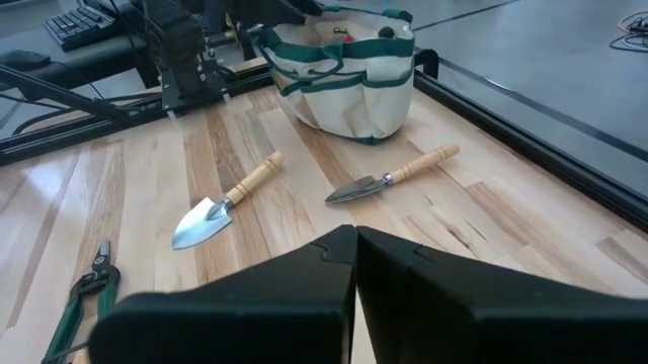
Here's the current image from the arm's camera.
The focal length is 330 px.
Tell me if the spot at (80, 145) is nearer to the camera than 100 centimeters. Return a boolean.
True
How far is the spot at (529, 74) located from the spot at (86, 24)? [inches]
102.1 inches or so.
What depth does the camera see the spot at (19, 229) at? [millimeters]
The depth is 430 millimeters.
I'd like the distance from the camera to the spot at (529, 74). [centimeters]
It's roughly 233.7 centimeters from the lens.
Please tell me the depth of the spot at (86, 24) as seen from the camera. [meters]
0.867 meters, roughly.
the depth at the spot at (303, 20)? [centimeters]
The spot at (303, 20) sits about 42.6 centimeters away.
